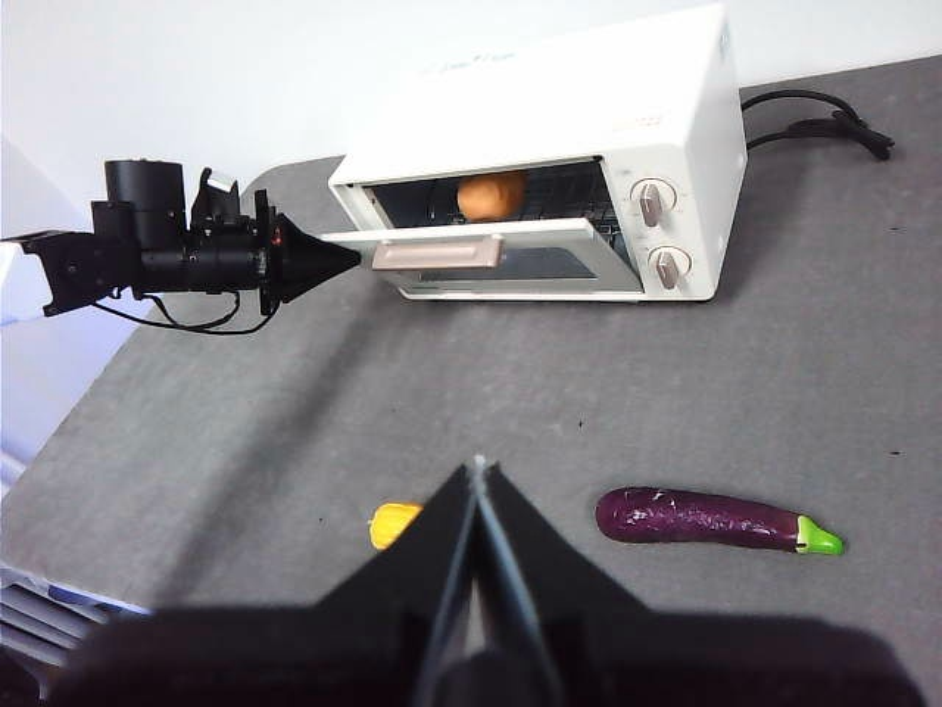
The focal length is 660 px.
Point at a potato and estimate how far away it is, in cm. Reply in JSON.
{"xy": [493, 196], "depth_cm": 63.4}
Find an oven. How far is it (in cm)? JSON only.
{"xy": [588, 89], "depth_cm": 58.7}
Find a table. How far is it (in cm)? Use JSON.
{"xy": [824, 385], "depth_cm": 55.1}
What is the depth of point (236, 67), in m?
1.046
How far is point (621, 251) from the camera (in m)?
0.630
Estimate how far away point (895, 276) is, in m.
0.592
